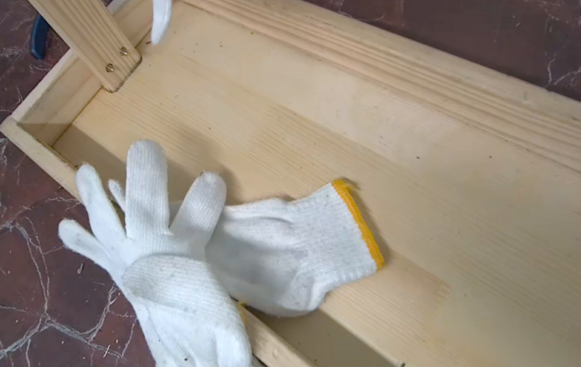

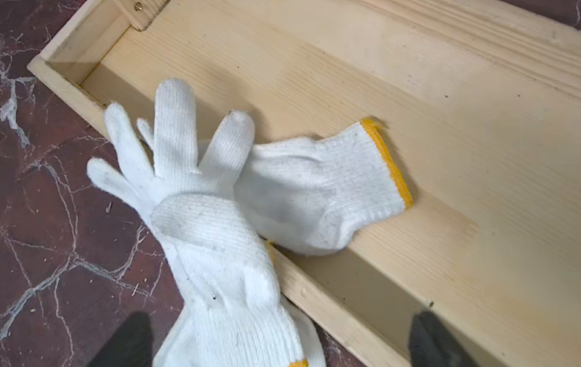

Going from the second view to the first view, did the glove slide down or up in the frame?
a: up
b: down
b: down
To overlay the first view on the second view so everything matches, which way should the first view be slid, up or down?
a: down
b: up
b: up
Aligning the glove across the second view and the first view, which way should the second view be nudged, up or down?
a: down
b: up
a: down
